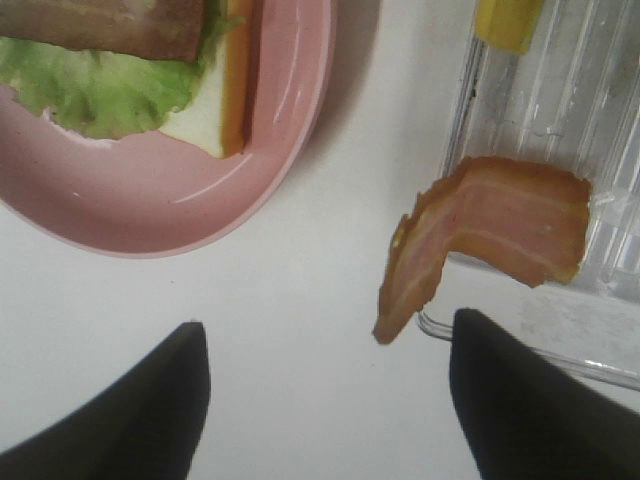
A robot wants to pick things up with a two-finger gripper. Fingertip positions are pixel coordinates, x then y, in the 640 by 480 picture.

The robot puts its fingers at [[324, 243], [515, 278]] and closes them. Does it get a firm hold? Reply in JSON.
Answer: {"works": true}

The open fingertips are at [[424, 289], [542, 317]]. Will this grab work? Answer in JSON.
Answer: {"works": false, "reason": "finger_hits_object"}

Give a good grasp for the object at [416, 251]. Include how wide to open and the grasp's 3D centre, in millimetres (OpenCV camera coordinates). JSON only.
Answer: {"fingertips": [[429, 320], [433, 158]], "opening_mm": 55, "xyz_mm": [36, 7, 160]}

